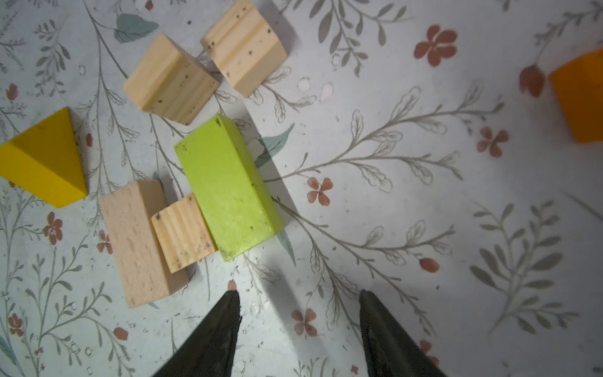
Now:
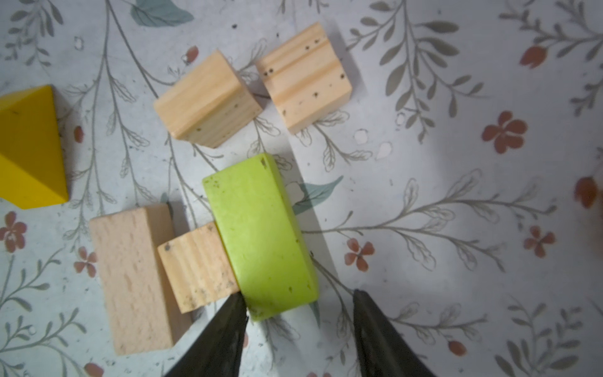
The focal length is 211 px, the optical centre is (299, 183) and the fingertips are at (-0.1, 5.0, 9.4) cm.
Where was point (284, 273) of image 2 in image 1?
[244, 215]
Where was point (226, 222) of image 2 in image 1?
[195, 178]
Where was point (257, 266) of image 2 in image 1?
[223, 213]
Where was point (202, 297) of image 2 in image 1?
[186, 258]
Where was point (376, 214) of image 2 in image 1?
[329, 150]
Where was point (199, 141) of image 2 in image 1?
[167, 114]
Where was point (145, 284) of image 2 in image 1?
[143, 243]
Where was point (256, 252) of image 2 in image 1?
[220, 200]
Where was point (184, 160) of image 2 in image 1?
[166, 141]
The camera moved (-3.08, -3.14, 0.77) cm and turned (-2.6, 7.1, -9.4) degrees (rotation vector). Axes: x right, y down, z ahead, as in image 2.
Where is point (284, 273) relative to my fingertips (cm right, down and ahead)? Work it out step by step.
In image 1: (244, 215)
Lens distortion: small
With the camera's turn undone = (244, 215) rotated by (2.6, -7.1, 9.4) degrees = (211, 195)
Shift in y = 195 − 273 = -78 px
Pixels from centre = 195 − 183 = 12 px
Depth = (focal length × move down − pixels from centre × move ahead) / shift = (211 × (-3.14) − 12 × 0.77) / (-78) = (-662.54 − 9.24) / (-78) = -671.78 / (-78) = 8.6 cm
Right of the camera ≈ -0.6 cm
Down from the camera ≈ 3.5 cm
From the fingertips = (right, down, depth) − fingertips = (-0.6, 3.5, 8.6) − (-0.1, 5.0, 9.4) = (-0.5, -1.5, -0.8) cm
Between the fingers? maybe
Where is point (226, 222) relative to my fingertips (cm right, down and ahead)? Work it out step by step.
In image 1: (195, 178)
Lens distortion: small
With the camera's turn undone = (195, 178) rotated by (2.6, -7.1, 9.4) degrees = (163, 147)
Shift in y = 147 − 222 = -75 px
Pixels from centre = 147 − 183 = -36 px
Depth = (focal length × move down − pixels from centre × move ahead) / shift = (211 × (-3.14) − (-36) × 0.77) / (-75) = (-662.54 − (-27.72)) / (-75) = -634.82 / (-75) = 8.5 cm
Right of the camera = (x − centre x) × depth / focal length = (226 − 299) × 8.5 / 211 = -2.9 cm
Down from the camera = (y − centre y) × depth / focal length = (222 − 183) × 8.5 / 211 = 1.6 cm
From the fingertips = (right, down, depth) − fingertips = (-2.9, 1.6, 8.5) − (-0.1, 5.0, 9.4) = (-2.8, -3.4, -0.9) cm
Between the fingers? no
